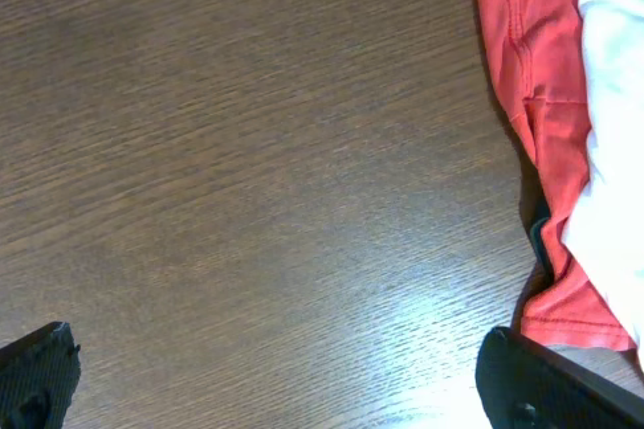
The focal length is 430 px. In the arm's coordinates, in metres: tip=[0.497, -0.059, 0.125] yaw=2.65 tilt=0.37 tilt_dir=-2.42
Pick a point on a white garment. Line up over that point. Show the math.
White garment: at (635, 225)
Spot straight below the gripper: (244, 235)
Offset right in the picture ≈ 0.211 m
Offset up in the picture ≈ 0.004 m
Picture right, in the arm's axes = (cos(yaw), sin(yaw)) = (cos(2.65), sin(2.65)) = (-0.882, 0.472)
Picture up, in the arm's axes = (-sin(yaw), cos(yaw)) = (-0.472, -0.882)
Move = offset right * picture right + offset up * picture up = 0.211 * (-0.882, 0.472) + 0.004 * (-0.472, -0.882) = (-0.188, 0.096) m
Target = tip + move = (0.497, -0.059) + (-0.188, 0.096) = (0.309, 0.037) m
Length of the move = sqrt((-0.188)^2 + 0.096^2) = 0.211 m
Lined up before the move (within 0.02 m)? 0.211 >= 0.02, so no
